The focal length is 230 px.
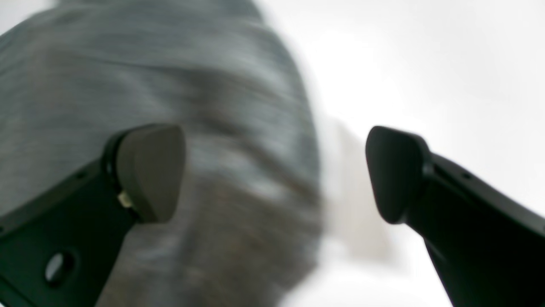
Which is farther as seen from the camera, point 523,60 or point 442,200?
point 523,60

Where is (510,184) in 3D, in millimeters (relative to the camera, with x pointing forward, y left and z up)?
(140, -145, -19)

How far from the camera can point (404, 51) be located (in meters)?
0.159

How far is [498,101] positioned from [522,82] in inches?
0.87

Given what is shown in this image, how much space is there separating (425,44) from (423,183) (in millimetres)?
142

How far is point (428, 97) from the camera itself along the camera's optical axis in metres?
0.152

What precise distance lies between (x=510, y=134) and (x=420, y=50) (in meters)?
0.077

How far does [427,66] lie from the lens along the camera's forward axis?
155 millimetres

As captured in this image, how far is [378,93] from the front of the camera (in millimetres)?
157

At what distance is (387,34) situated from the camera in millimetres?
163

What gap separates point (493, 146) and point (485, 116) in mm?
19

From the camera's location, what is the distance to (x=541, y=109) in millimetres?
147

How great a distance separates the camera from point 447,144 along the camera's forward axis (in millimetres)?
146

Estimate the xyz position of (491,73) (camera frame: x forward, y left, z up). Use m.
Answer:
(0.150, -0.143, 0.053)

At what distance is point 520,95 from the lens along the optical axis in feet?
0.486

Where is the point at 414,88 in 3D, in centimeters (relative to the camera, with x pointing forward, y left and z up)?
(15.4, -9.4, 4.4)

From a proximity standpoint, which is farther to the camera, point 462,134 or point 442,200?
point 462,134

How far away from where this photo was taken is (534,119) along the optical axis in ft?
0.480

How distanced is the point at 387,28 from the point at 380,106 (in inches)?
2.27
